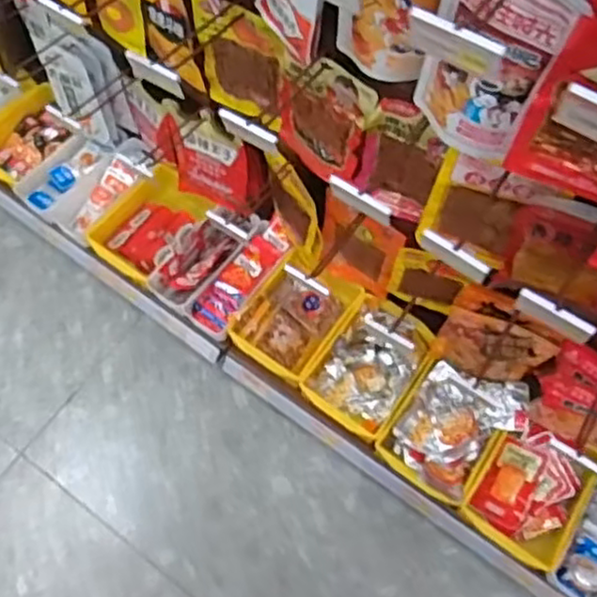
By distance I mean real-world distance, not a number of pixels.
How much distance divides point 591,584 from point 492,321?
0.485 m

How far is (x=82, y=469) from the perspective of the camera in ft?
4.914

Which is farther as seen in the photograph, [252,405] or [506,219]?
[252,405]

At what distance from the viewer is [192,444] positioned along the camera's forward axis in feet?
4.974

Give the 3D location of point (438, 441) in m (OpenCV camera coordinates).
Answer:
(0.251, 0.251, 1.291)

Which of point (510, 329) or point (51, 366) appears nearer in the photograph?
point (510, 329)

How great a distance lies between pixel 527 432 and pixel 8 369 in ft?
3.665

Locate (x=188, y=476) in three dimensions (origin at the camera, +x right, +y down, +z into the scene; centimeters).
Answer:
(-22.8, 36.1, 150.0)

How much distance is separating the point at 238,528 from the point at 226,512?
4.0 centimetres

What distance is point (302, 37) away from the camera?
2.882ft

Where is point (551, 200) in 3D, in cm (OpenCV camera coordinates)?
(33.6, -13.2, 92.5)

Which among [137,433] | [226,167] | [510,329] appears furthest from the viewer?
[137,433]

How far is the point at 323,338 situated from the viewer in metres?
1.453

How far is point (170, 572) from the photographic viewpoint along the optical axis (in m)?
1.446

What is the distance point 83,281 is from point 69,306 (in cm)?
6.5

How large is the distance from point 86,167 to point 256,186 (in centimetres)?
41.6

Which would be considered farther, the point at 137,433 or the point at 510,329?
the point at 137,433

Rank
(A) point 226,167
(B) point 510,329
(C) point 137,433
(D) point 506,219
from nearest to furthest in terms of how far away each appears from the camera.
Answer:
(D) point 506,219 → (B) point 510,329 → (A) point 226,167 → (C) point 137,433

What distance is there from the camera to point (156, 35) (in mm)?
1186

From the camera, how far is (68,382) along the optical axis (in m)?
1.582

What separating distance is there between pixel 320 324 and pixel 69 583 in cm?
70.1

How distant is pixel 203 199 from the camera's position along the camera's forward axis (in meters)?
1.483

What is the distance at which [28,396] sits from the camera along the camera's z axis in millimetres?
1570
